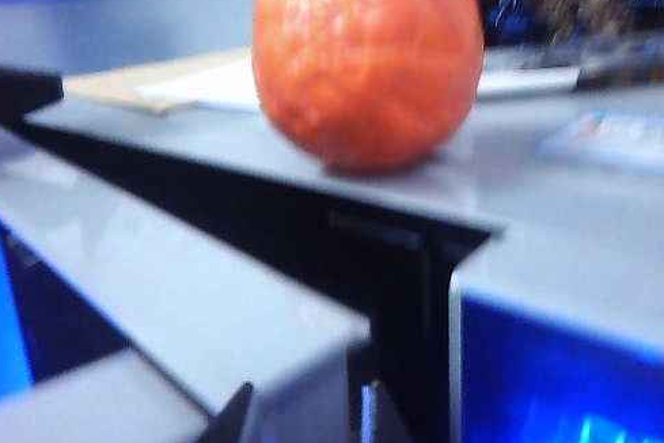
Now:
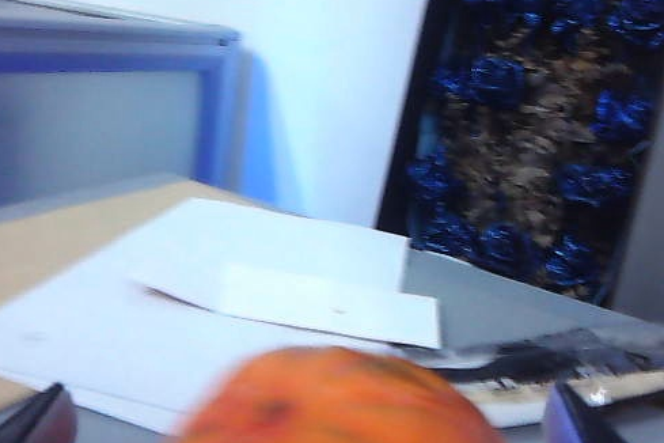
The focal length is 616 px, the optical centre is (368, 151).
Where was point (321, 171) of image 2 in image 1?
hidden
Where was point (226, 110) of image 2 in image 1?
hidden
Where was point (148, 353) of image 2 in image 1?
hidden
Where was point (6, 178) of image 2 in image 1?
hidden
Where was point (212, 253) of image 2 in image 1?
hidden
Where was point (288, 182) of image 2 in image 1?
hidden
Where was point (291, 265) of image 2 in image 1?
hidden
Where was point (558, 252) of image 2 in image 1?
hidden
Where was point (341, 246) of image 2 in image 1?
hidden
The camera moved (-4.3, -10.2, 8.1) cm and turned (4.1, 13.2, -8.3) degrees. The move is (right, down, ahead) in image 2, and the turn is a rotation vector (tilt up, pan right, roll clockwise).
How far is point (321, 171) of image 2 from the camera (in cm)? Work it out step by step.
In image 1: hidden, so can't triangulate
Depth by eye ≈ 77.8 cm
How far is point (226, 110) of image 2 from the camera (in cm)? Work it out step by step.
In image 1: hidden, so can't triangulate
Depth by eye ≈ 77.5 cm
